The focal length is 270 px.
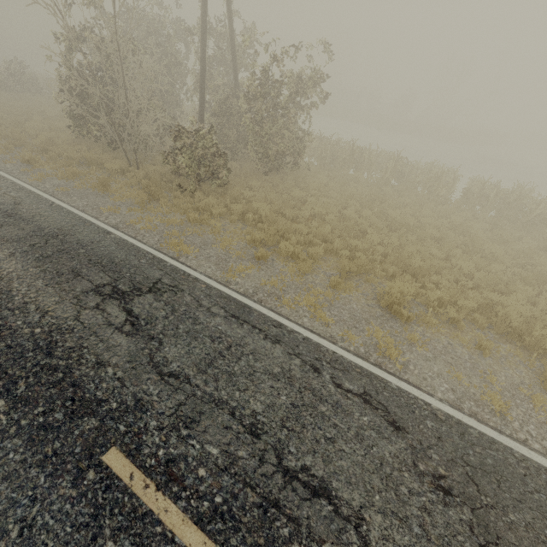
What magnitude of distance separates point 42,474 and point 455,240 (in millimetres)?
13146

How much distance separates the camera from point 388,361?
5730mm

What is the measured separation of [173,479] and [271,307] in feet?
12.4

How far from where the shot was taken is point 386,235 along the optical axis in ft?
35.4

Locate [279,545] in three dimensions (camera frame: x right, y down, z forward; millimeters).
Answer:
(72, 3070, 3084)

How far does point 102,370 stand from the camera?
4.47 metres

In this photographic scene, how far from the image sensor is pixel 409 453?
411 cm

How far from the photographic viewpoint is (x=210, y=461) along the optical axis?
3.65 metres

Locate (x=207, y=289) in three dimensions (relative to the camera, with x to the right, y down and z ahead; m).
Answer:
(-1.59, 0.38, 6.56)

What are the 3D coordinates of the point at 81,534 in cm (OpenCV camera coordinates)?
(-207, 282, 296)

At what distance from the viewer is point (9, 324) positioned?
4.94 metres

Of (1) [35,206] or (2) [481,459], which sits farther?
(1) [35,206]

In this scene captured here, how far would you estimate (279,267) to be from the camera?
8023mm

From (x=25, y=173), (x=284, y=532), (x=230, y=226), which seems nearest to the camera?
(x=284, y=532)

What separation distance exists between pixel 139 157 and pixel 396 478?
51.3 ft

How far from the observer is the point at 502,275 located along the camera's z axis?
899 centimetres

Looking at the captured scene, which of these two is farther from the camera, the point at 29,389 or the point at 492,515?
the point at 29,389

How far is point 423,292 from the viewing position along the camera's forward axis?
741 centimetres

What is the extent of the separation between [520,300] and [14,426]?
11067mm

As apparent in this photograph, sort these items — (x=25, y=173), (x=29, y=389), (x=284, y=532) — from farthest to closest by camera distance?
(x=25, y=173) → (x=29, y=389) → (x=284, y=532)
